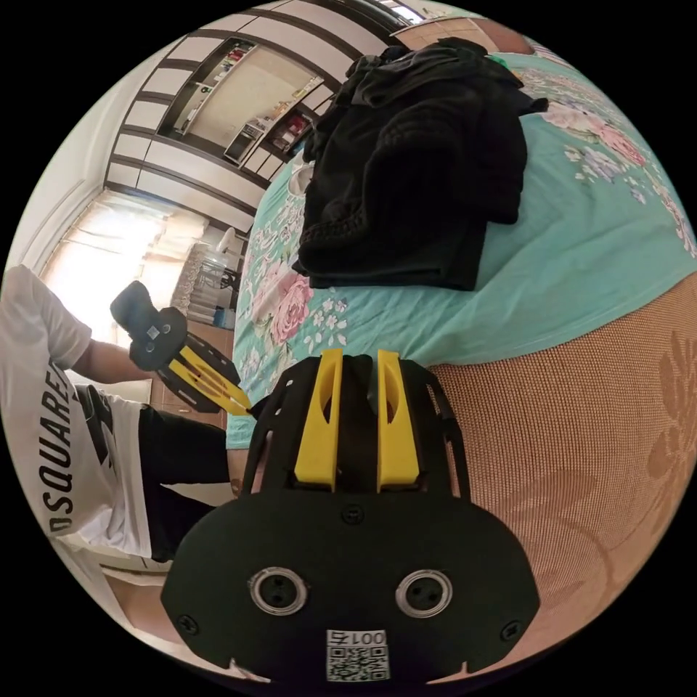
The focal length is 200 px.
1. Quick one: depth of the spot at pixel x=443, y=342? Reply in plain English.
Approximately 14 cm.
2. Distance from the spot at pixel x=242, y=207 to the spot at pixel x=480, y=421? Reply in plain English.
They're about 359 cm apart.
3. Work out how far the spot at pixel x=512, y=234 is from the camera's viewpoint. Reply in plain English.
12 cm from the camera.
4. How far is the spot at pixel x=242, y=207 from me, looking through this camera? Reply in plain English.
I'd estimate 232 cm.
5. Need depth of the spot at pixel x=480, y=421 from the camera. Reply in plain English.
Around 13 cm.
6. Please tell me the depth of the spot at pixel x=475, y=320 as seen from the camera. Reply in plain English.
Roughly 12 cm from the viewpoint.
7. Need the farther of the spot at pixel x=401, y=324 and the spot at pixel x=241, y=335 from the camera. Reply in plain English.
The spot at pixel x=241, y=335 is further away.
